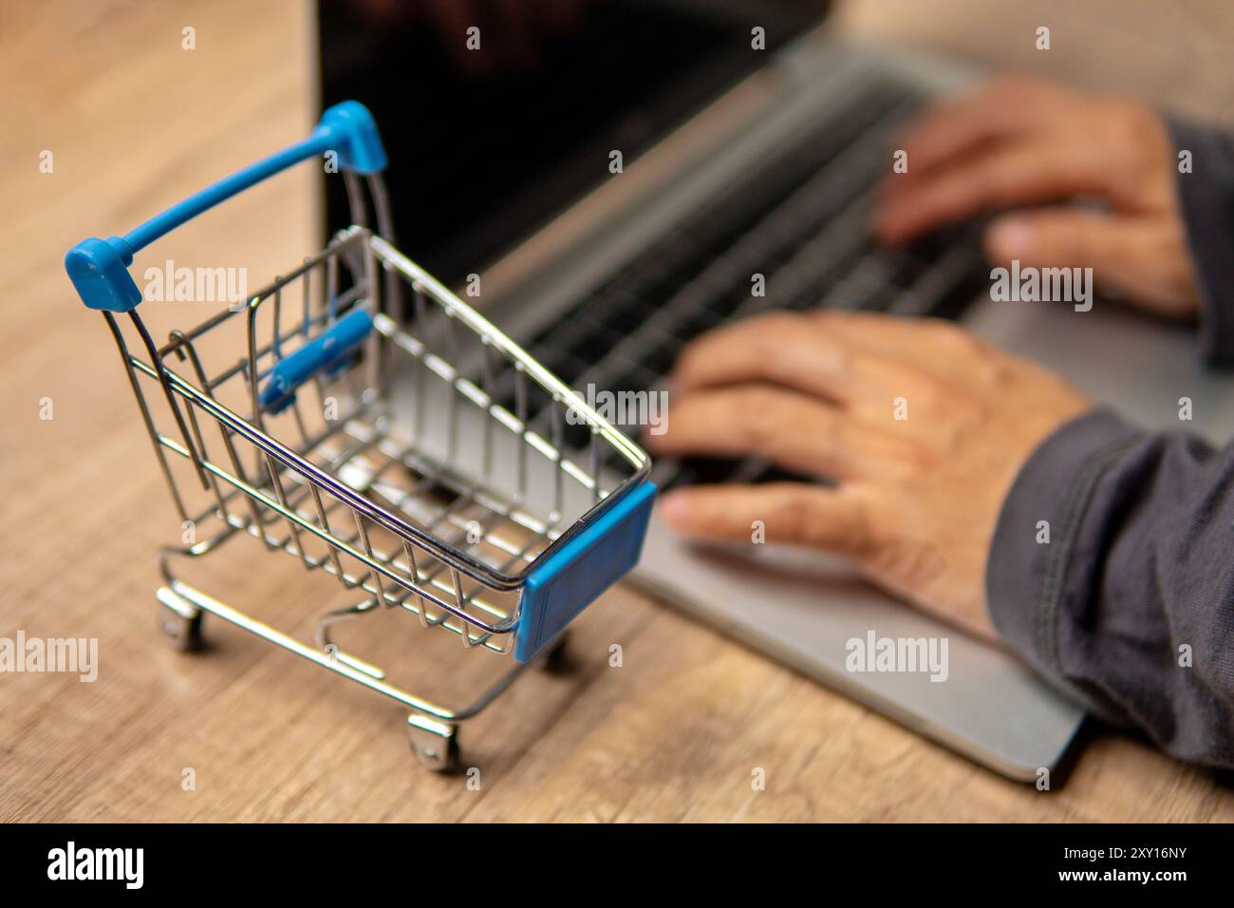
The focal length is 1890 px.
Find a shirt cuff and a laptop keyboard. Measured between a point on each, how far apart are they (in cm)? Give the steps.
Shirt cuff: pixel (1050, 540), depth ≈ 58.8 cm
Laptop keyboard: pixel (773, 245), depth ≈ 75.7 cm
Offset in the image plane ≈ 13.2 cm
Depth offset = 75.7 - 58.8 = 16.9 cm
Straight-line distance = sqrt(offset in the image plane^2 + depth offset^2) = sqrt(13.2^2 + 16.9^2) = 21.4 cm
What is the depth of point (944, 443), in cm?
63.7
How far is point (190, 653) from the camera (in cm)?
58.7
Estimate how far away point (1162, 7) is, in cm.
93.5
